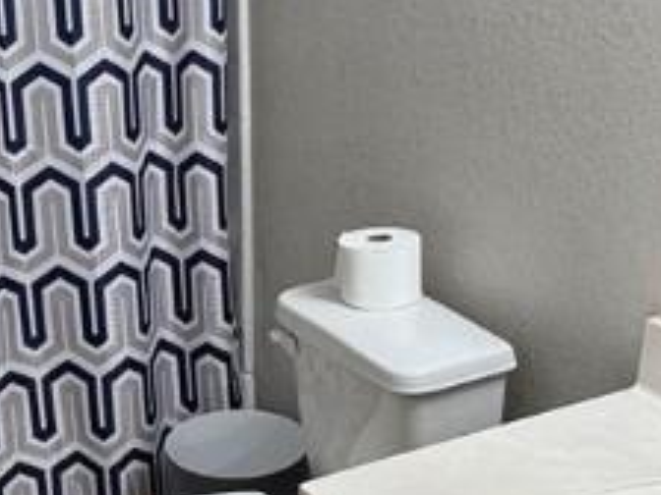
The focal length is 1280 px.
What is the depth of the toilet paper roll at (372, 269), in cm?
210.0
